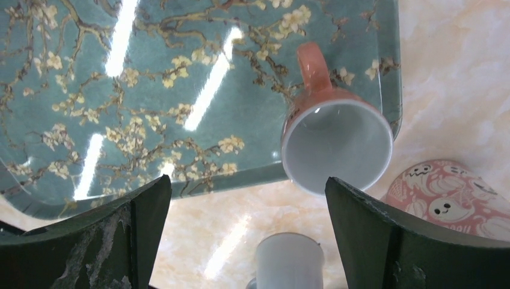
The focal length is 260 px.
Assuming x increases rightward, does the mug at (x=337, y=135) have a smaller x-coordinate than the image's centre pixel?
No
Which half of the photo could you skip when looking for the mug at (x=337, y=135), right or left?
Left
